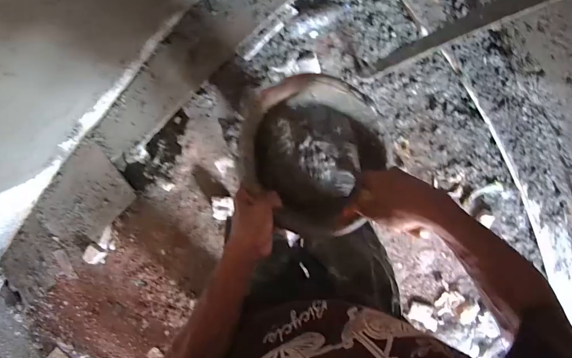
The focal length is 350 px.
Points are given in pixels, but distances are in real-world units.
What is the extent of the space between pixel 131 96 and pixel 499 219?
5.368ft

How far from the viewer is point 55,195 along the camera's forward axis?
1.563m

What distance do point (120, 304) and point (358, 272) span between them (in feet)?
4.948

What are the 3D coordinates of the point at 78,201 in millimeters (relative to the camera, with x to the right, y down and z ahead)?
(-1043, 113, 1528)

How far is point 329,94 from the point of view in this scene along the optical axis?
55.7cm

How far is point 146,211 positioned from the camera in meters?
1.499

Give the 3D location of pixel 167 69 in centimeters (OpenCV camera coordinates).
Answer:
(-45.2, -43.1, 124.4)

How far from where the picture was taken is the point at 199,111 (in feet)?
4.327

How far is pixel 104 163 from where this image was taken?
1.439m

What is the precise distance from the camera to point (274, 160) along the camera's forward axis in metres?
0.575

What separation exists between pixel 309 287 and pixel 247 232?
188 millimetres

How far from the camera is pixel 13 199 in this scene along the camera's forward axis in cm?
124.1

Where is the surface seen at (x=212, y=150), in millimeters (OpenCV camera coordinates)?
(-300, -119, 1395)

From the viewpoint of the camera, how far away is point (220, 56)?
1.215 metres

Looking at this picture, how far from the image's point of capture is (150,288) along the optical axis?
62.90 inches

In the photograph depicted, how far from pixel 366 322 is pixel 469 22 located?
0.616 m

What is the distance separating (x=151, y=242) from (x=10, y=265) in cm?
135.7
